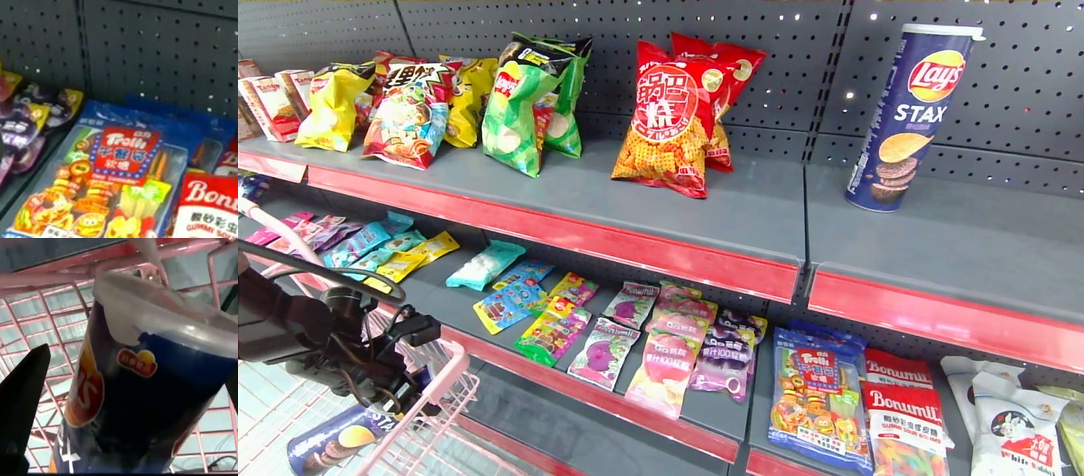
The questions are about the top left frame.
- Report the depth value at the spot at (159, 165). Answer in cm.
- 52.9 centimetres
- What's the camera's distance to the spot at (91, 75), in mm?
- 679 millimetres
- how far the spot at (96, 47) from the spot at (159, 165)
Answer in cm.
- 20.6 centimetres
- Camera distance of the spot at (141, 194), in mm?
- 495 millimetres
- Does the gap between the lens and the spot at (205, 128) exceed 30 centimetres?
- yes
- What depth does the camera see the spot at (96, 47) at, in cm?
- 64.6 centimetres
